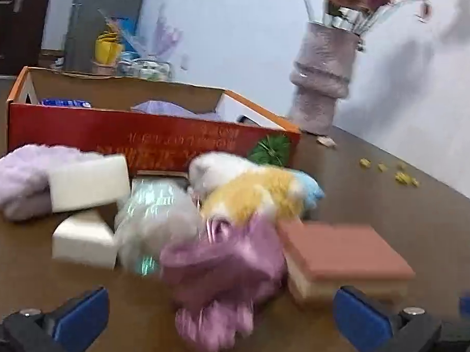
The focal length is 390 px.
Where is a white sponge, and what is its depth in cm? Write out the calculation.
Position in the image: (82, 185)
Edge pixels: (84, 161), (93, 207)
Span in pixels = √((93 - 84)² + (207 - 161)²) = 47 px
Real span ≈ 3.3 cm
Distance = focal length · real span / span in pixels = 390 · 3.3 / 47 = 27.4 cm
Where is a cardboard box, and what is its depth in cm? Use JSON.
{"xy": [154, 143], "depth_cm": 38.1}
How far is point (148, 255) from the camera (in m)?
0.248
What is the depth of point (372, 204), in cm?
49.7
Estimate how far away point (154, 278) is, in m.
0.254
